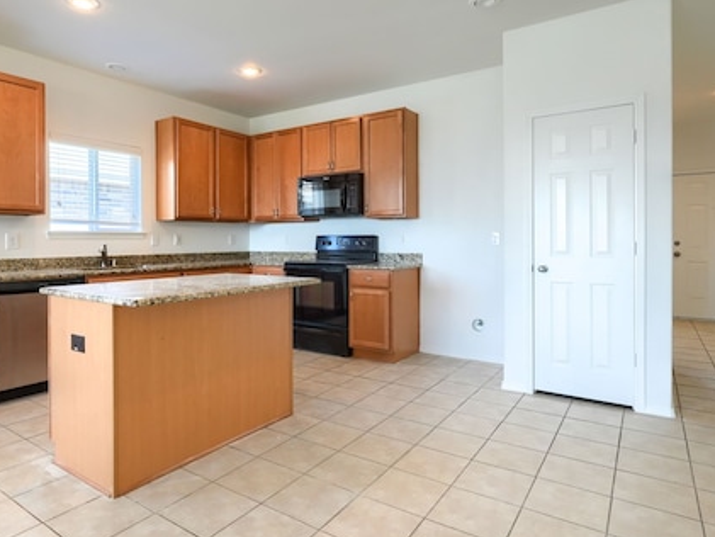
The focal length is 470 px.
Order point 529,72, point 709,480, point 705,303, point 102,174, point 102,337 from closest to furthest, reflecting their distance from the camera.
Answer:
1. point 102,337
2. point 709,480
3. point 529,72
4. point 102,174
5. point 705,303

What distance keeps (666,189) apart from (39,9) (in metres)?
4.16

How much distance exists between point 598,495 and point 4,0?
166 inches

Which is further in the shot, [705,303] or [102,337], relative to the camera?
[705,303]

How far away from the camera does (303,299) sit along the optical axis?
15.9 feet

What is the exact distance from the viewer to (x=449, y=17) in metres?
3.23

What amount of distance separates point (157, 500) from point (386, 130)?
11.7 ft

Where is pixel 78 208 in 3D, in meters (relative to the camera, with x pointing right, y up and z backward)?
(-2.52, 0.55, -4.04)

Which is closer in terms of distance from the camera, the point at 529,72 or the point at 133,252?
the point at 529,72

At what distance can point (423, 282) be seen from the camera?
4771mm

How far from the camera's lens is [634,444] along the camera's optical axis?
2800 millimetres

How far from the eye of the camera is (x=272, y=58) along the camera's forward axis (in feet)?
12.5

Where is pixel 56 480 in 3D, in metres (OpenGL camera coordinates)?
(-1.42, -0.99, -2.18)

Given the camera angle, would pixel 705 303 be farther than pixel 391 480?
Yes

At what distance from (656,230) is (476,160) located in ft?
5.44

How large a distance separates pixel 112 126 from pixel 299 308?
2539 mm

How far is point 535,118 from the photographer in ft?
11.4

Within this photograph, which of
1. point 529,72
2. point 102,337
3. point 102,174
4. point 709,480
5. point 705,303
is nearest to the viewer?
point 102,337

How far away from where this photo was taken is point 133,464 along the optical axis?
2.13 meters

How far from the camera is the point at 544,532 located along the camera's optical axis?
1956mm

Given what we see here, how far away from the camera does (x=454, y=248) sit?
4.57m

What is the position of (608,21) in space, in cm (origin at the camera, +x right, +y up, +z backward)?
(164, 164, -318)

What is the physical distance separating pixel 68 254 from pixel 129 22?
205cm
